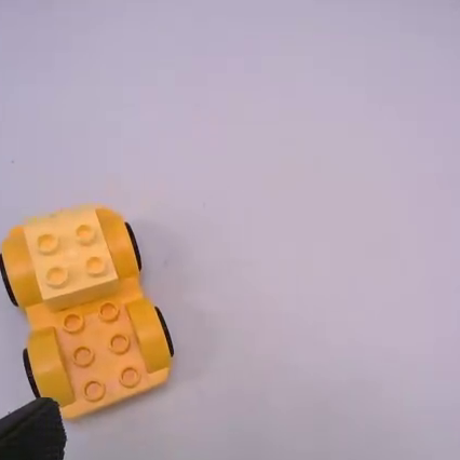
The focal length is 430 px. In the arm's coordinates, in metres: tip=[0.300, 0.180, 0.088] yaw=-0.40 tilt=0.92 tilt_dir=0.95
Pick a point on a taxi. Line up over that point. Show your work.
Taxi: pixel (93, 312)
Spot straight below the gripper: (196, 442)
Offset right in the picture ≈ -0.053 m
Offset up in the picture ≈ 0.054 m
Picture right, in the arm's axes = (cos(yaw), sin(yaw)) = (cos(-0.40), sin(-0.40)) = (0.921, -0.389)
Picture up, in the arm's axes = (-sin(yaw), cos(yaw)) = (0.389, 0.921)
Move = offset right * picture right + offset up * picture up = -0.053 * (0.921, -0.389) + 0.054 * (0.389, 0.921) = (-0.028, 0.070) m
Target = tip + move = (0.300, 0.180) + (-0.028, 0.070) = (0.272, 0.250) m
Distance to move = sqrt((-0.028)^2 + 0.070^2) = 0.075 m
Lined up to begin with (within 0.02 m)? 0.075 >= 0.02, so no
